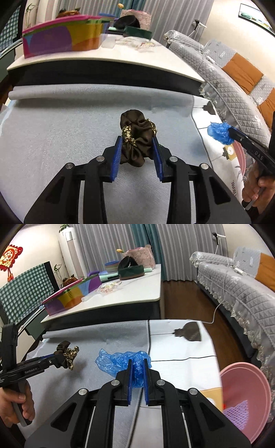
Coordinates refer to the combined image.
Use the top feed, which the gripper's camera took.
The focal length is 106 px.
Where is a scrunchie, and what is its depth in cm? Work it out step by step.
Pixel: (136, 138)
Endpoints: (122, 138), (152, 138)
Span in the image = 152 − 122 = 30 px
Physical span ≈ 3.2 cm
Distance from the camera = focal length × physical span ÷ span in the image = 106 × 3.2 ÷ 30 = 11.3 cm
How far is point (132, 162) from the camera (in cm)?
10.4
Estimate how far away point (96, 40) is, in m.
0.186
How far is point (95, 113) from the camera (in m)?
0.206
